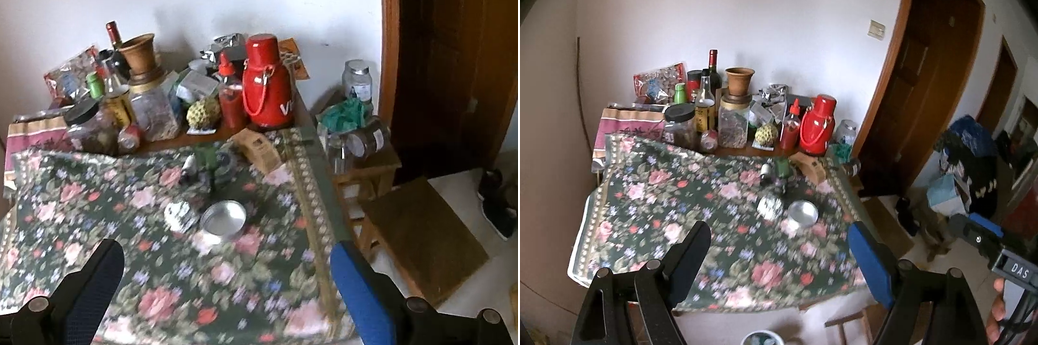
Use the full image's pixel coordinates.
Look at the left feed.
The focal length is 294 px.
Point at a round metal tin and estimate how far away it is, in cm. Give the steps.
Pixel: (223, 218)
Edges: (214, 235), (234, 200)
Span in pixels = sqrt((234 - 214)^2 + (235 - 200)^2) = 40 px
Physical span: about 6.6 cm
Distance from the camera = focal length * physical span / span in pixels = 294 * 6.6 / 40 = 48.5 cm
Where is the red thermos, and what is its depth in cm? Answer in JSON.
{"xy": [264, 89], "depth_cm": 54.3}
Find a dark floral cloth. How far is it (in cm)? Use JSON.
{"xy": [138, 271], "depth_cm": 43.3}
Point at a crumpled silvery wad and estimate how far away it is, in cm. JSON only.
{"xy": [179, 215], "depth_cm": 46.1}
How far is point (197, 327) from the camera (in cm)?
34.6
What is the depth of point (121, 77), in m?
0.693
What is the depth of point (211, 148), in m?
0.546
